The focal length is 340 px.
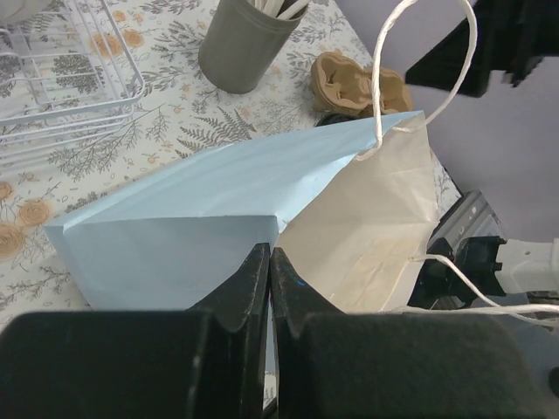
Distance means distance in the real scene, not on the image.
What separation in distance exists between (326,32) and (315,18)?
0.113 ft

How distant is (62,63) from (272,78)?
0.314 meters

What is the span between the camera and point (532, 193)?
0.693 m

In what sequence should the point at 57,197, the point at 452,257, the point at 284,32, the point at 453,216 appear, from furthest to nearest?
the point at 453,216, the point at 452,257, the point at 284,32, the point at 57,197

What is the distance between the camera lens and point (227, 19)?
434mm

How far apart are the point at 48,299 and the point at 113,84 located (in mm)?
281

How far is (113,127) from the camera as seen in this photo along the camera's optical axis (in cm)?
44.2

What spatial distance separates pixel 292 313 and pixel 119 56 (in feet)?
1.685

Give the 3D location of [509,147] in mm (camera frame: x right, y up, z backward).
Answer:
(474, 129, -677)

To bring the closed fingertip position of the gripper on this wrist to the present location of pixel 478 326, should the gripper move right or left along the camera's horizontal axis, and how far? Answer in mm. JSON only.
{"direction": "right", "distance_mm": 21}

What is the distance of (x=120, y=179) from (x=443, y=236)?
0.592m

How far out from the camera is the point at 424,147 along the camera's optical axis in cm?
30.9

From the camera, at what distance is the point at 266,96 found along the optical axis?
0.572 meters

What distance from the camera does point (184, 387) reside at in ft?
0.095

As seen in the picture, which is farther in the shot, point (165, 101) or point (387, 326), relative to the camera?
point (165, 101)

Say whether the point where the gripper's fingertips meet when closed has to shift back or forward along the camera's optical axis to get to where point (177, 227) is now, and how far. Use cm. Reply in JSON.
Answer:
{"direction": "forward", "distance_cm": 2.7}

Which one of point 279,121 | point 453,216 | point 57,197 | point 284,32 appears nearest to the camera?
point 57,197

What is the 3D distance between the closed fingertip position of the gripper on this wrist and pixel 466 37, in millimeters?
269

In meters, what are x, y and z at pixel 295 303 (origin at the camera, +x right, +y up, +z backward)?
(0.006, -0.022, -0.084)

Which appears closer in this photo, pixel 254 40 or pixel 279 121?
pixel 254 40

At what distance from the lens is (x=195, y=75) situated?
0.520 metres

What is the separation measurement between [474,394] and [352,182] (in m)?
0.303

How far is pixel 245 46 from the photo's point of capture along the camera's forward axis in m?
0.453

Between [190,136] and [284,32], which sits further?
[190,136]

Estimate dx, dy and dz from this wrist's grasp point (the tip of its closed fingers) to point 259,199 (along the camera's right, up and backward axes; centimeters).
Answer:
(-0.5, 2.4, -0.9)

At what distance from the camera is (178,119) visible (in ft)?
1.597

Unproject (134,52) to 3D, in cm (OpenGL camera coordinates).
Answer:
(-19.8, 22.8, -48.4)
